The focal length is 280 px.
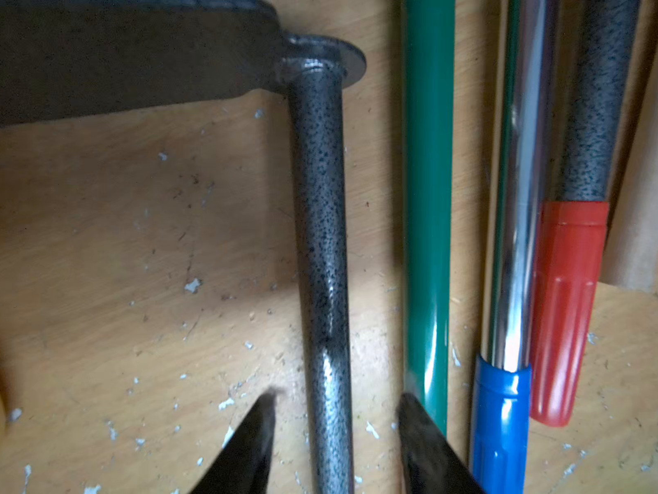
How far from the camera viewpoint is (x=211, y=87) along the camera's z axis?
0.339ft

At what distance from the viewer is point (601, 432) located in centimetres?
18.2

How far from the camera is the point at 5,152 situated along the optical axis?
0.365 feet

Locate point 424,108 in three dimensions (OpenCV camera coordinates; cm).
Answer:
(3.9, -5.3, 11.2)

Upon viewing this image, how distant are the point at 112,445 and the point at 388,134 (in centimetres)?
19.7

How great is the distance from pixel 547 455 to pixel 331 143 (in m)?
0.229

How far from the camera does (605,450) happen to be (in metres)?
0.185

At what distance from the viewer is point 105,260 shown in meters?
0.123

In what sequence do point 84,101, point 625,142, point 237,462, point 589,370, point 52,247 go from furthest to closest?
point 589,370 > point 625,142 > point 52,247 > point 84,101 > point 237,462

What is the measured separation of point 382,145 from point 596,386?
199mm

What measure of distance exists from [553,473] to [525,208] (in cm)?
17.8

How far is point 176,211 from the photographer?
0.124m

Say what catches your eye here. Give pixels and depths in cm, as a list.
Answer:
- speckled grey handle [320,215]: 10.5 cm

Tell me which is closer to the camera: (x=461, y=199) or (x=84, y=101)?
(x=84, y=101)

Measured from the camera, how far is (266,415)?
83 mm

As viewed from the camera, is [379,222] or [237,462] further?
[379,222]

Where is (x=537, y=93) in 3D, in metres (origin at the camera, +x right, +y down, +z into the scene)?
(0.087, -0.060, 0.116)

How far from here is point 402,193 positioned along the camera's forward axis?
0.414ft
